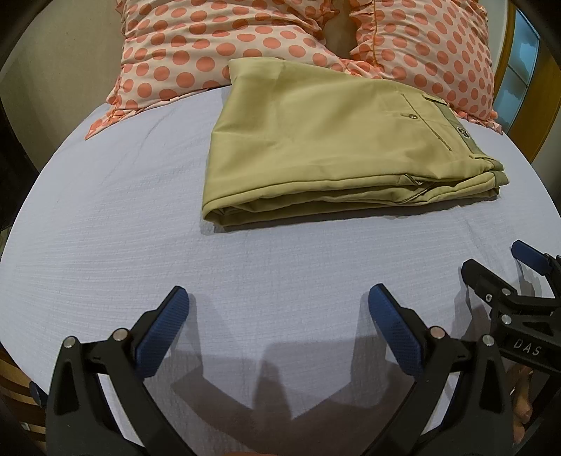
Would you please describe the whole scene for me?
A folded khaki-coloured garment lies on a pale, smooth sheet, with cream pillows covered in orange polka dots behind it. Two black gripper fingers reach in from the bottom of the view, and another black mechanical part is at the right edge.

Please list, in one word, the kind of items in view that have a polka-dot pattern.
Pillows

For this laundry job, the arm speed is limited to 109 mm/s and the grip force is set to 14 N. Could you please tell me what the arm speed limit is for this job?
The arm speed limit is 109 mm/s.

Judging by depth only, is point <431, 207> nearer to the viewer than point <288, 189>? Write 1 for yes and 0 for no.
0

What distance separates the pale blue bedsheet at pixel <140, 228> from point <288, 189>? I need it in centimetres. No need to be exact. Spell it out.
Eleven centimetres.

the pale blue bedsheet at pixel <140, 228> further than 20 centimetres from cam
Write 1 for yes and 0 for no.
0

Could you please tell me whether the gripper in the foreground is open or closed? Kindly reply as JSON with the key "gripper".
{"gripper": "open"}

